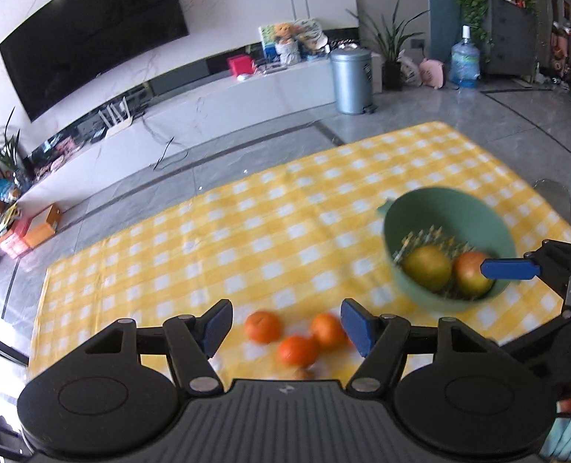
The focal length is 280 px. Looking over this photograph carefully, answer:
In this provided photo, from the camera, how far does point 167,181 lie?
56.48 inches

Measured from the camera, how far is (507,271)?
0.173m

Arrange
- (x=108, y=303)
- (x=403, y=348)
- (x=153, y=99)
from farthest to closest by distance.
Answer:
(x=153, y=99) > (x=108, y=303) > (x=403, y=348)

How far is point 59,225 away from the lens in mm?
1425

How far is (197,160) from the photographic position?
1.525 metres

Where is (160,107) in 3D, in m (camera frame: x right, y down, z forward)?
(-0.780, -0.780, 1.476)

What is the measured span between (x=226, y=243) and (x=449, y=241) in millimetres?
380

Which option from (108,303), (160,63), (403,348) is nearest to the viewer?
(403,348)

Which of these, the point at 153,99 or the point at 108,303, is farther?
the point at 153,99

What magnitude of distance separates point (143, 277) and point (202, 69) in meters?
1.639

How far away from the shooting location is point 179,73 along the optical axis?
152.3 centimetres

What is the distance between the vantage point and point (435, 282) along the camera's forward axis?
0.319 meters

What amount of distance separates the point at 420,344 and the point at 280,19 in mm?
1999

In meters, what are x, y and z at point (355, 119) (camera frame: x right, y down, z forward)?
(0.426, -0.680, 1.545)

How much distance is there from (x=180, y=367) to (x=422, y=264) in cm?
32.5

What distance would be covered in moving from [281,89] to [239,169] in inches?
25.59

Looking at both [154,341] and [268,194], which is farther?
[268,194]

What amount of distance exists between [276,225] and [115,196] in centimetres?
144.1

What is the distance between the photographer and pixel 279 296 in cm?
39.2

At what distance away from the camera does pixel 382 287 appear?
370mm

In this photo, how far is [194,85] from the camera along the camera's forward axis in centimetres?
160.1

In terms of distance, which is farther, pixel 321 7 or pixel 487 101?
pixel 487 101

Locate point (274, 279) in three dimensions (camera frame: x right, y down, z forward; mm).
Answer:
(-16, 73, 413)
